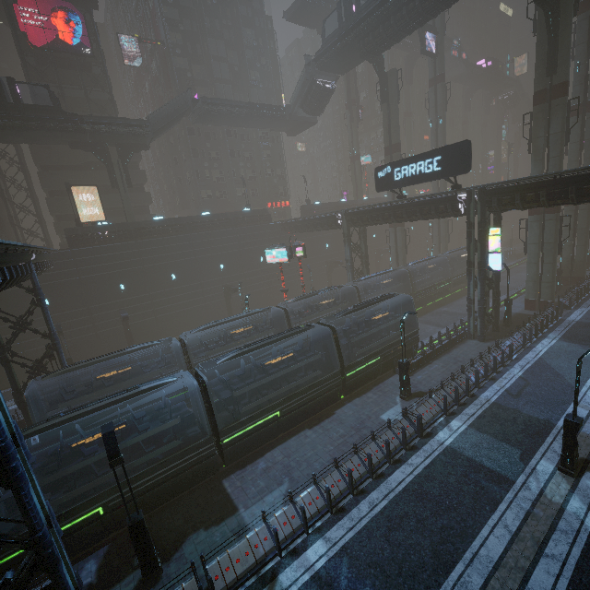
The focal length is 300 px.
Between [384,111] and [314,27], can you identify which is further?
[314,27]

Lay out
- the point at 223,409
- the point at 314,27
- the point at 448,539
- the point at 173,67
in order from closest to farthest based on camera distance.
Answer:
the point at 448,539, the point at 223,409, the point at 173,67, the point at 314,27

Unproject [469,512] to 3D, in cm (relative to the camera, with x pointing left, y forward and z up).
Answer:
(-652, 1101, -810)

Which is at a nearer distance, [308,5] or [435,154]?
[435,154]

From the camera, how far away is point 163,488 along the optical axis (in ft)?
42.5

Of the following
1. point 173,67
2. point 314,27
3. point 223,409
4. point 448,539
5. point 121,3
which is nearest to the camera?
point 448,539

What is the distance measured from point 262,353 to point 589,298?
33420 mm

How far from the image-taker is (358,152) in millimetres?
53906

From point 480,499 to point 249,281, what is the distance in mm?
33988

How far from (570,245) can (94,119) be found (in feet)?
174

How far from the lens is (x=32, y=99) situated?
35.1 m

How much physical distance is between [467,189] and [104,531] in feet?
94.6

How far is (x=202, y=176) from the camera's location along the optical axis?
45.4 meters

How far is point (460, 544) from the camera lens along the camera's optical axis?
10016mm

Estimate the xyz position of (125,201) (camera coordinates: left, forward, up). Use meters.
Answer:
(19.60, 34.19, 10.84)

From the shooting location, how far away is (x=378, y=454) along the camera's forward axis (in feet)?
44.9

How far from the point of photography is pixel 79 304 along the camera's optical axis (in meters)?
30.5

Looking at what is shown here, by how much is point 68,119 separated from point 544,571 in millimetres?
43453

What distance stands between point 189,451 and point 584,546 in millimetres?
14675

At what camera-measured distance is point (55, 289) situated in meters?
29.1

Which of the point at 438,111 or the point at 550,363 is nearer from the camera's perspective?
the point at 550,363

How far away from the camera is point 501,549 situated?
9719 millimetres

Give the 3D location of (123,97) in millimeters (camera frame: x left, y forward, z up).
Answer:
(40252, 69438, 46545)
